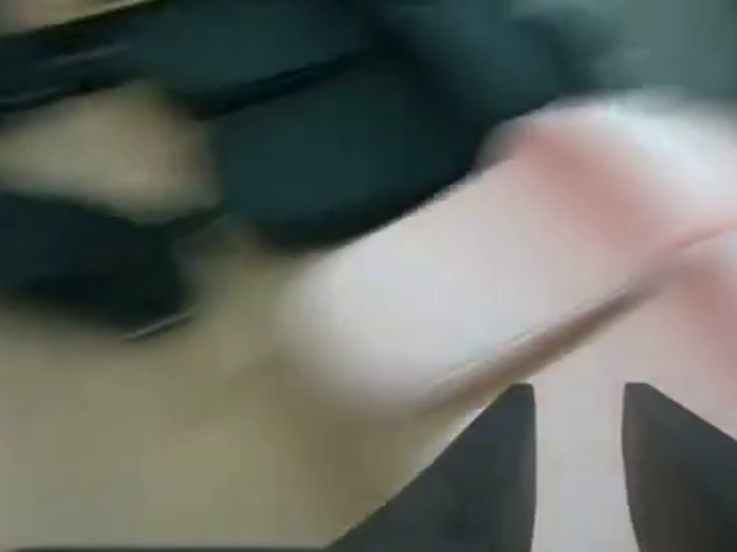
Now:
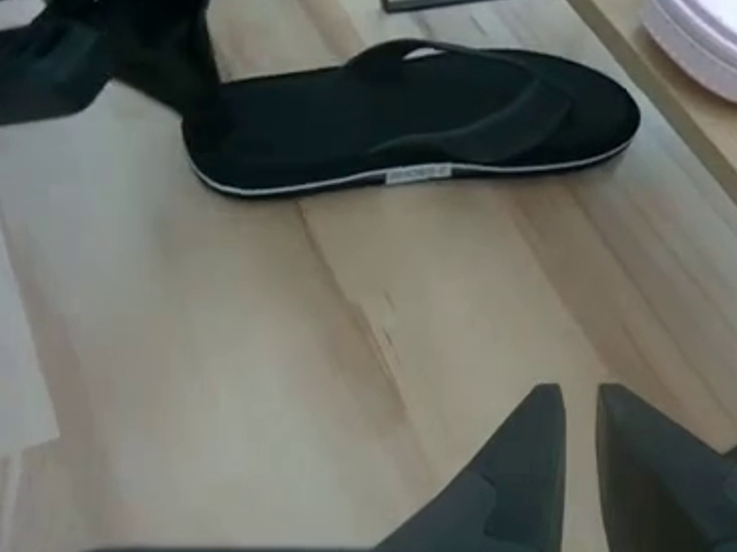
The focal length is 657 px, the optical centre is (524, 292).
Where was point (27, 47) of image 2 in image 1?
moved
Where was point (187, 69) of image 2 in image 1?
moved
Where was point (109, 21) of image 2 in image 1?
moved
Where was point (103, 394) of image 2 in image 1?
out of view
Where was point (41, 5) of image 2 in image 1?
out of view
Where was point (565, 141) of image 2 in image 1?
hidden
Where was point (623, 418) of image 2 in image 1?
on the gripper
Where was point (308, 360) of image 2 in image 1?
out of view
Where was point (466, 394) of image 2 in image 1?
out of view
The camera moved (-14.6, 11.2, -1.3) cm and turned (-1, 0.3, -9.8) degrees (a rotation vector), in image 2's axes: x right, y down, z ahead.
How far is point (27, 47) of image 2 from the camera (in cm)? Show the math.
Match in image 1: it moved, so can't triangulate
Estimated depth: about 23.1 cm
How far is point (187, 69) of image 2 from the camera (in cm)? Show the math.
Match in image 1: it moved, so can't triangulate
Estimated depth: about 31.3 cm
